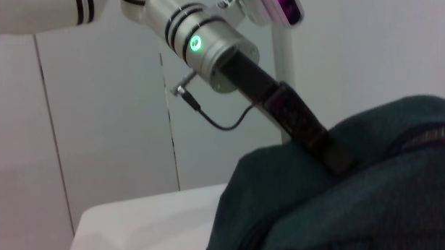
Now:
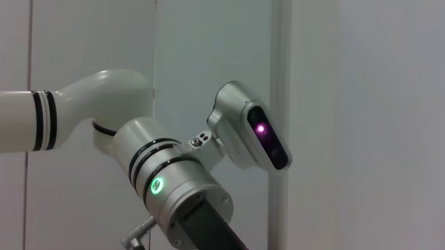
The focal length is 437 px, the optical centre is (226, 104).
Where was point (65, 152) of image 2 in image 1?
[76, 54]
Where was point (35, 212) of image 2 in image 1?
[60, 114]
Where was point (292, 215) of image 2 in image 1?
[299, 83]
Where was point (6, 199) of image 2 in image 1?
[30, 105]
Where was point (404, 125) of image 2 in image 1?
out of view
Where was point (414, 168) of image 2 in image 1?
[411, 7]
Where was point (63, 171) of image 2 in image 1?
[78, 73]
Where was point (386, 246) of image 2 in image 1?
[388, 85]
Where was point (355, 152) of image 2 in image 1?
[355, 7]
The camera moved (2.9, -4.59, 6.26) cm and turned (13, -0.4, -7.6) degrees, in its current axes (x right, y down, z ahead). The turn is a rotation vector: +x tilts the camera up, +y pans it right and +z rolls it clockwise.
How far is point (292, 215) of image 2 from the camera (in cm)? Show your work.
Match in image 1: (299, 83)
Lens distortion: small
Corrected for the turn = (299, 83) rotated by (-13, 0.4, 7.6) degrees = (299, 193)
Shift in y = 193 - 215 = -22 px
Pixels from centre = 193 - 104 = 89 px
Depth = (focal length × move down - pixels from centre × move ahead) / shift = (437 × (-4.59) - 89 × 6.26) / (-22) = (-2005.83 - 557.14) / (-22) = -2562.97 / (-22) = 116.5 cm
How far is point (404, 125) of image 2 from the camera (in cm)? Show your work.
Match in image 1: out of view, so can't triangulate
Depth by eye ≈ 65.8 cm
